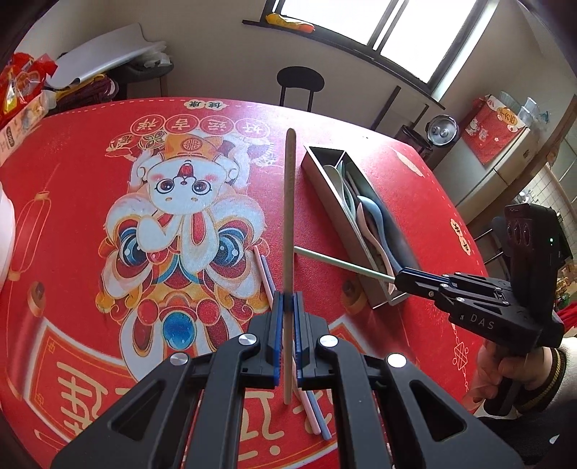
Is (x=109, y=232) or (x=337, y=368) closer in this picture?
(x=337, y=368)

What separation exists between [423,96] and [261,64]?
3.852 feet

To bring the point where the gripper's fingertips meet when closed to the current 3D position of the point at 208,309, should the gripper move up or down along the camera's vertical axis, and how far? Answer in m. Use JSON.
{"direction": "down", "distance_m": 0.037}

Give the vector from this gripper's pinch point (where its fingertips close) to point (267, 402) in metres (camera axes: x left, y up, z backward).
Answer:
(0.019, -0.125, -0.045)

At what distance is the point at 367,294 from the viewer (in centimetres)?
27.5

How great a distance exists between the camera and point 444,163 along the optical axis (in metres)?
1.543

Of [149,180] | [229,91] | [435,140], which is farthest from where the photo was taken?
[435,140]

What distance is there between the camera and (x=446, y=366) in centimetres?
24.8

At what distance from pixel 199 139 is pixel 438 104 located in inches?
71.55

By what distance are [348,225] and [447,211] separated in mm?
444

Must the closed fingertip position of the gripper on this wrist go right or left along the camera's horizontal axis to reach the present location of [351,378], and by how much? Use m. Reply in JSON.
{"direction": "right", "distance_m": 0.021}

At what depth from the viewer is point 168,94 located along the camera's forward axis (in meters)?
0.893

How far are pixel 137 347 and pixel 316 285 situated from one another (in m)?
0.216

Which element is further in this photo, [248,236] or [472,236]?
[472,236]

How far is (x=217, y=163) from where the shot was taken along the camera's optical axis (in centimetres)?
32.7

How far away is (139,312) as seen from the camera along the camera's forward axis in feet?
0.598

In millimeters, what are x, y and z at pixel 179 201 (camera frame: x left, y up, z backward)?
(142, 51, -268)

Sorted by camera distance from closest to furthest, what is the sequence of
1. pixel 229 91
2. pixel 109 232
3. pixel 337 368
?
pixel 337 368, pixel 109 232, pixel 229 91

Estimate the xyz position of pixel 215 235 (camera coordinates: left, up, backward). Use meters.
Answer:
(0.086, 0.006, -0.260)

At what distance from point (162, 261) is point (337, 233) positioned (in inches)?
9.38

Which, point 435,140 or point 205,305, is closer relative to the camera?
point 205,305

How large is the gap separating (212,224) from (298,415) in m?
0.242

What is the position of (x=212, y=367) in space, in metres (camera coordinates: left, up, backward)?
(0.025, -0.042, -0.062)

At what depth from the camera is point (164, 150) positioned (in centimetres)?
31.0

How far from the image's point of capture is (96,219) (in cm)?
21.2

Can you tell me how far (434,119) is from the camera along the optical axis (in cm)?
119.7

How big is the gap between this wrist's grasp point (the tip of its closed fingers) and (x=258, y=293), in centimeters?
11.5
